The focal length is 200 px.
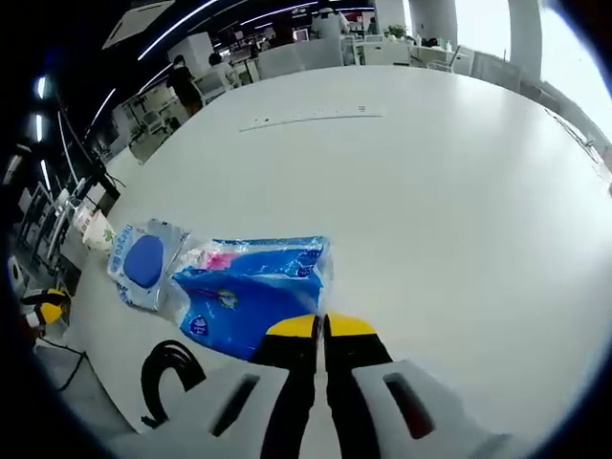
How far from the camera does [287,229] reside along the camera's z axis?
201 mm

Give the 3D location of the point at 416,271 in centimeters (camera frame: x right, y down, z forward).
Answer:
(8.3, 3.8, 14.8)

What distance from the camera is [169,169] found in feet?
1.257

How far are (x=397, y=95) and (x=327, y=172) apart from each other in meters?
0.331

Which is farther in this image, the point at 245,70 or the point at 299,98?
the point at 245,70

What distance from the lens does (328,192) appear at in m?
0.220

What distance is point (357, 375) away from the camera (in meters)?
0.055

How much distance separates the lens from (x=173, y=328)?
0.500 feet

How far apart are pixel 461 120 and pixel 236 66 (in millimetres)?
3355

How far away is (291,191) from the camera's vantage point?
234mm

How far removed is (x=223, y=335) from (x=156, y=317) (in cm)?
11.9

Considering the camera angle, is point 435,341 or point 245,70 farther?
point 245,70

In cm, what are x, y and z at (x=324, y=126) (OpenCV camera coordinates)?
(1.7, -16.8, 32.0)

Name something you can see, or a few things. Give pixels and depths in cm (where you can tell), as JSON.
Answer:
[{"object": "packet", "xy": [249, 286]}, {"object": "pouch", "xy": [142, 257], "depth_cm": 20.7}, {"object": "cable", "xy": [152, 376]}]

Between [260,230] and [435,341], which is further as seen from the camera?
[260,230]

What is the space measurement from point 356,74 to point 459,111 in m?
0.414

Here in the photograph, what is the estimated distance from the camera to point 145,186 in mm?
376

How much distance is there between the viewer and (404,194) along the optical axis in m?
0.198
